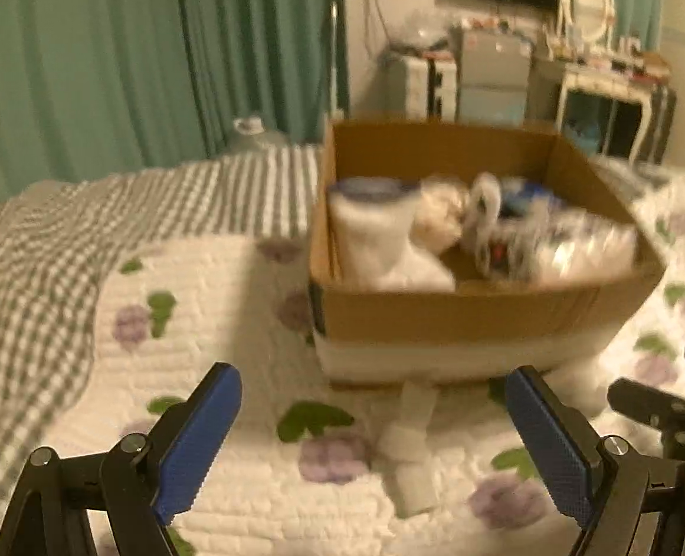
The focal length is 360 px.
In this image, the depth of the dressing table at pixel (604, 92) is roughly one hundred forty-six centimetres.
From the lens, the brown cardboard box at pixel (468, 313) is about seventeen centimetres away.
The z-distance from the camera to pixel (377, 58) is one hundred seventy-eight centimetres.
The range from the camera to the flowered quilt at pixel (232, 322) is twenty-eight centimetres.
Pixel (337, 44) lies at roughly one hundred seventy-four centimetres from the camera.
Comparing how far pixel (276, 394) and pixel (162, 316) are from the camera, the farther is pixel (162, 316).
The camera sees pixel (241, 450) at a depth of twenty-two centimetres.
Straight-line distance, pixel (161, 18) to the brown cardboard box at pixel (468, 313): one hundred ninety-seven centimetres.
